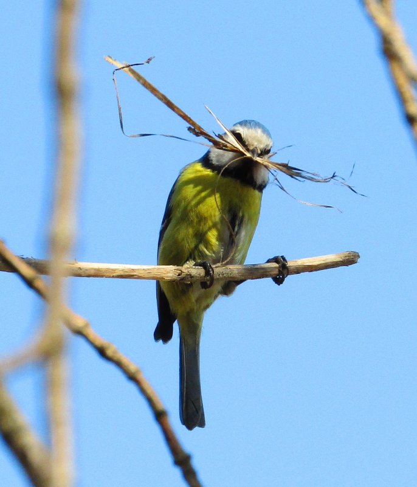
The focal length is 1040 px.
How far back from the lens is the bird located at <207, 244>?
Depth: 37 cm.

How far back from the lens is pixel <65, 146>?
Depth: 16 cm.

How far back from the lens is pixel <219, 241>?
Depth: 37 cm.

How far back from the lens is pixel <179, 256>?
Depth: 37 cm.

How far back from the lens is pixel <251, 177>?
Depth: 37 cm.

